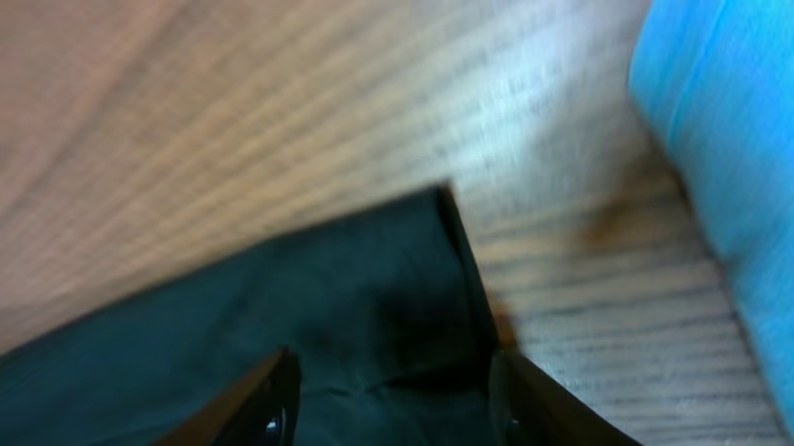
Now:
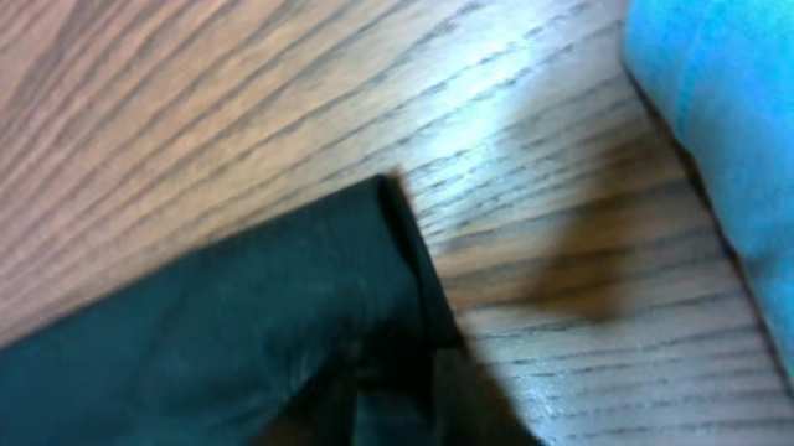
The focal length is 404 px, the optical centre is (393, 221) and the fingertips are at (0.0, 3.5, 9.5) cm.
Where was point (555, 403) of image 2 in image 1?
[562, 376]
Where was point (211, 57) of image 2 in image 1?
[280, 75]
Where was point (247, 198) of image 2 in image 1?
[305, 196]
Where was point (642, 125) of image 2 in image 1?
[640, 149]
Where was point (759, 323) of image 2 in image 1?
[733, 313]
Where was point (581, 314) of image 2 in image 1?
[586, 301]
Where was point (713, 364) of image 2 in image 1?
[697, 346]
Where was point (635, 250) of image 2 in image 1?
[634, 250]
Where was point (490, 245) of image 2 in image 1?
[512, 243]
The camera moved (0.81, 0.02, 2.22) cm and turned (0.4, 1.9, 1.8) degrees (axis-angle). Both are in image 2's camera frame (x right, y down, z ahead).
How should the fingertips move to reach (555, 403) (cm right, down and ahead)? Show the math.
Match in image 1: (562, 376)
Lens distortion: small
With the camera's turn undone = (562, 376) rotated by (-0.4, -1.9, -1.8) degrees = (552, 372)
Disparity in y = 372 - 403 = -31 px
Pixels from centre = 372 - 221 = 151 px
Depth = (focal length · move down - pixels from centre · move ahead) / disparity = (404 · 0.02 - 151 · 2.22) / (-31) = (8.08 - 335.22) / (-31) = -327.14 / (-31) = 10.6 cm
Right of the camera = (x - centre x) · depth / focal length = (555 - 393) · 10.6 / 404 = 4.3 cm
Down from the camera = (y - centre y) · depth / focal length = (403 - 221) · 10.6 / 404 = 4.8 cm
Offset = (right, down, depth) - fingertips = (4.3, 4.8, 10.6) - (0.0, 3.5, 9.5) = (4.3, 1.3, 1.1) cm
Would closing now pinch that exact spot? maybe
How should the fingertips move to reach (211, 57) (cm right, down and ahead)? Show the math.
Match in image 1: (280, 75)
Lens distortion: small
With the camera's turn undone = (280, 75) rotated by (-0.4, -1.9, -1.8) degrees = (261, 81)
Disparity in x = 261 - 211 = 50 px
Pixels from centre = 261 - 393 = -132 px
Depth = (focal length · move right - pixels from centre · move ahead) / disparity = (404 · 0.81 - (-132) · 2.22) / 50 = (327.24 - (-293.04)) / 50 = 620.28 / 50 = 12.4 cm
Right of the camera = (x - centre x) · depth / focal length = (211 - 393) · 12.4 / 404 = -5.6 cm
Down from the camera = (y - centre y) · depth / focal length = (57 - 221) · 12.4 / 404 = -5.0 cm
Offset = (right, down, depth) - fingertips = (-5.6, -5.0, 12.4) - (0.0, 3.5, 9.5) = (-5.6, -8.5, 2.9) cm
Would closing now pinch that exact spot? no
